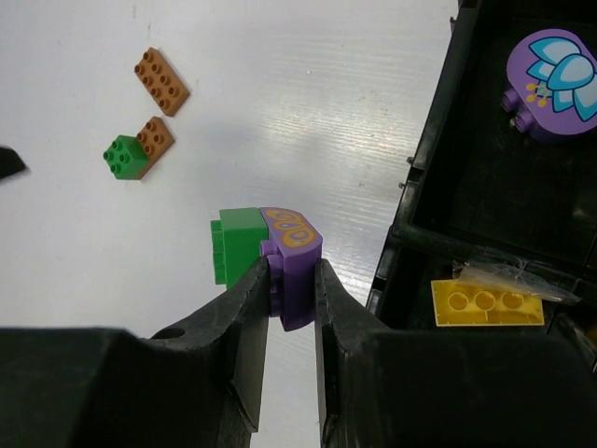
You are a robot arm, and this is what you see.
[request] How far away does the tabletop at pixel (x=280, y=93) sit from the point where this was shot, in cm? Answer in a sentence.
[reply] The depth is 30.7 centimeters.
[request] How much is the distance from the tabletop at pixel (x=280, y=93) to the black tray at pixel (x=424, y=187), in cm? Tell me briefly.
[reply] Just about 16.9 centimeters.
[request] Find the distance between the black tray at pixel (x=424, y=187) and the camera. I need it in cm. Tell me briefly.
[reply] Roughly 19.1 centimeters from the viewpoint.
[request] The spot at pixel (x=531, y=159) is less than 10 centimeters from camera, true? (yes/no)
[reply] no
